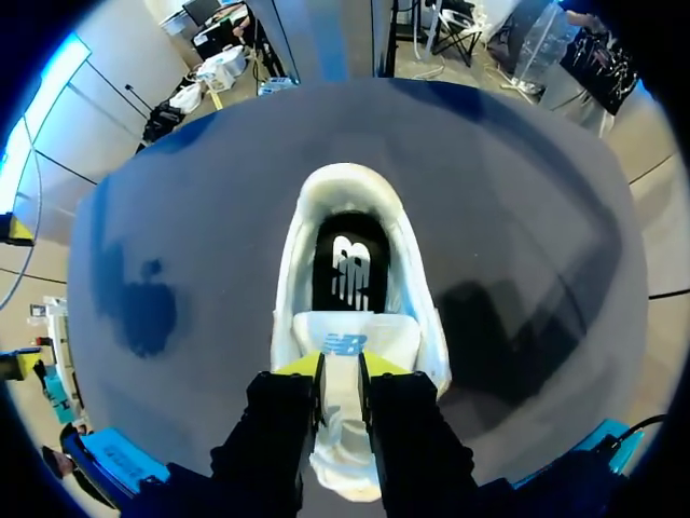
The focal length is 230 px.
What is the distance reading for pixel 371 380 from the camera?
8.1cm

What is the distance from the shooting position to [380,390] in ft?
0.247

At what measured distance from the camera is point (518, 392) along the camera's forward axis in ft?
0.571

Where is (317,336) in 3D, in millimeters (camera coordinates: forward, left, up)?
(112, 13, -37)

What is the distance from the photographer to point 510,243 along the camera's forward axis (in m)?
0.203

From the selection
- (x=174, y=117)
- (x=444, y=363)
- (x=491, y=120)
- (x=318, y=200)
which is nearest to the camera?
(x=444, y=363)

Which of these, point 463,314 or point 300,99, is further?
point 300,99

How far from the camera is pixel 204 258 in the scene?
235mm

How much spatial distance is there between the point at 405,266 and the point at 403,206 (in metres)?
0.112

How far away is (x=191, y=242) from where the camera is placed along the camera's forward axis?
241 millimetres

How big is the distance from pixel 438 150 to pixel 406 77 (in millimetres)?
1575

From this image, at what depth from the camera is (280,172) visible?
242mm

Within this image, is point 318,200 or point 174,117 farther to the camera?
point 174,117

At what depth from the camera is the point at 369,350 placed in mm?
106

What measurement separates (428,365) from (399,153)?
0.721 feet

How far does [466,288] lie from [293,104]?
12.66 inches

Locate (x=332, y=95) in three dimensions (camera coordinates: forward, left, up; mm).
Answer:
(257, 15, 237)
